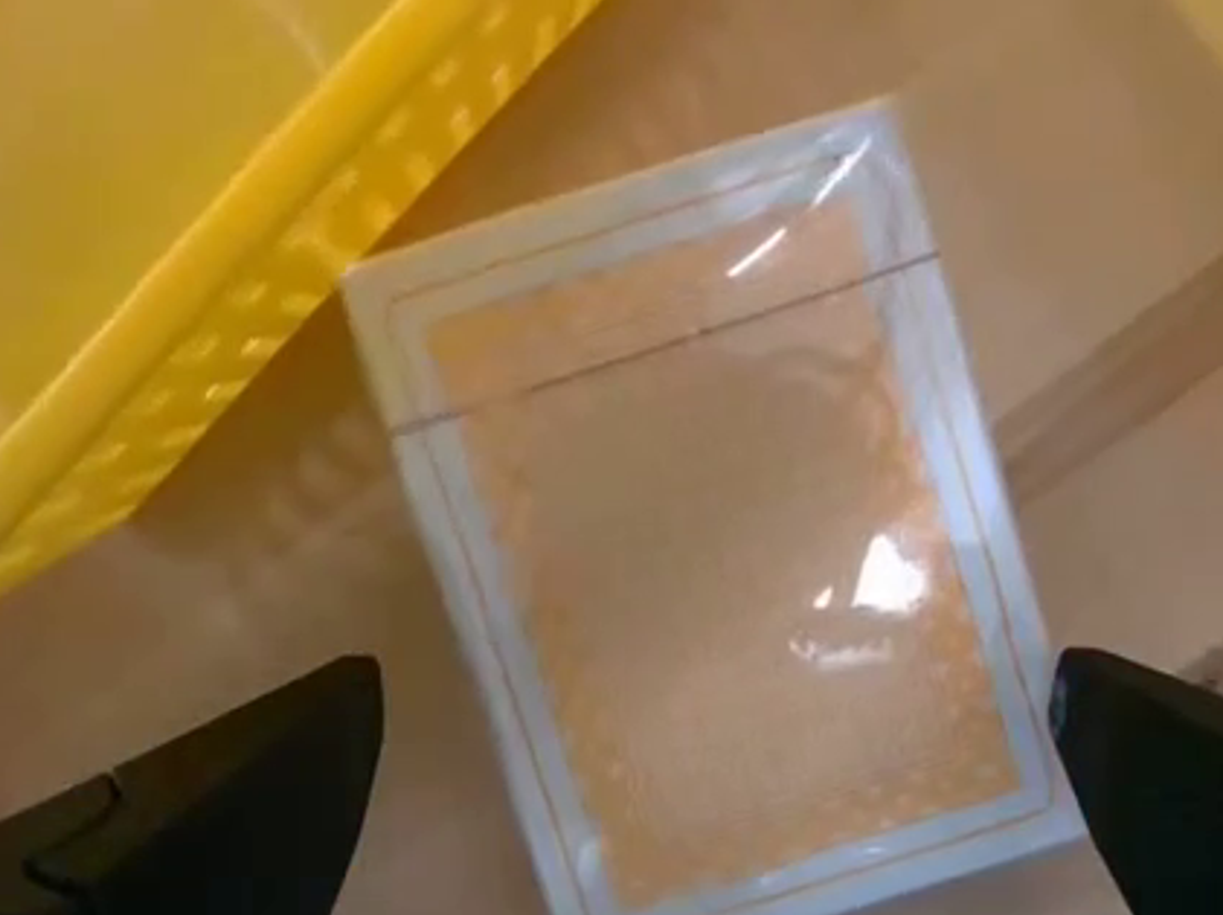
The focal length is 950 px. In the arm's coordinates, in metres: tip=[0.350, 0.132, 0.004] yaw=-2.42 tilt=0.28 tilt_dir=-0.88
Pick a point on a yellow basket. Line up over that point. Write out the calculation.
Yellow basket: pixel (47, 193)
Going straight down, the gripper lands at: (719, 691)
Error right in the image ≈ -0.086 m
Error up in the image ≈ 0.063 m
Image right, in the arm's axes = (cos(yaw), sin(yaw)) = (cos(-2.42), sin(-2.42)) = (-0.751, -0.661)
Image up, in the arm's axes = (-sin(yaw), cos(yaw)) = (0.661, -0.751)
Move = error right × image right + error up × image up = -0.086 × (-0.751, -0.661) + 0.063 × (0.661, -0.751) = (0.106, 0.010) m
Target = tip + move = (0.350, 0.132) + (0.106, 0.010) = (0.456, 0.142) m
Length of the move = √(0.106² + 0.010²) = 0.106 m
Lined up to begin with (within 0.02 m)? 0.106 ≥ 0.02, so no
